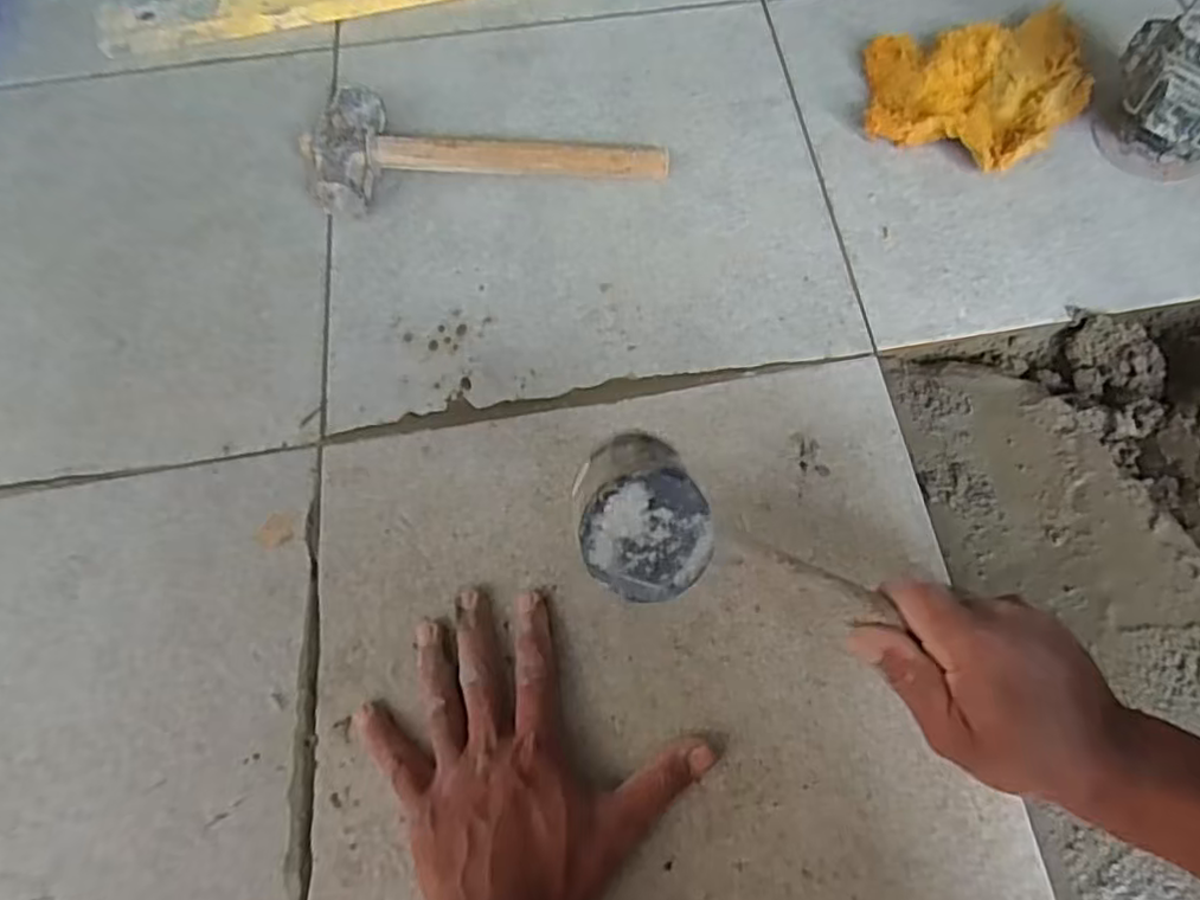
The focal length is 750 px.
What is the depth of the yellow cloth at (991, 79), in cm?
65.5
